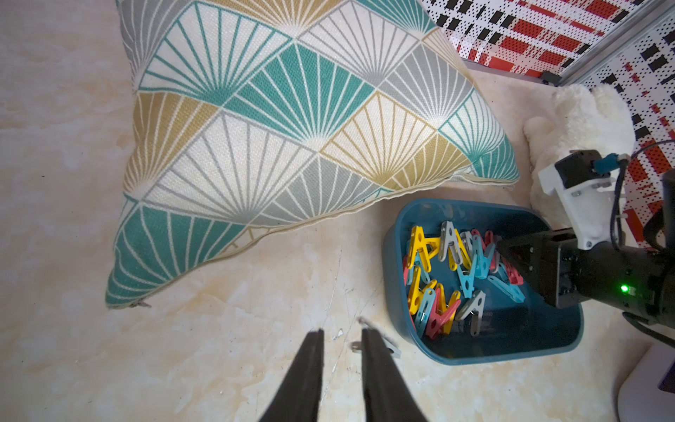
Does the dark teal storage box at pixel (528, 328) appear on the left or right relative to the tool tip? Return JSON. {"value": "right"}
Tell me the sideways offset of the red clothespin at pixel (509, 270) relative to the end effector. I need it in cm. Return JSON. Positive means right. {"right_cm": 24.7}
Would the hand remain short of the red clothespin at pixel (509, 270) following a 50 centimetres forward move along its axis? Return JSON. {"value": false}
remaining end effector advance to the dark teal storage box at pixel (528, 328), in cm? Return JSON. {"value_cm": 15.9}
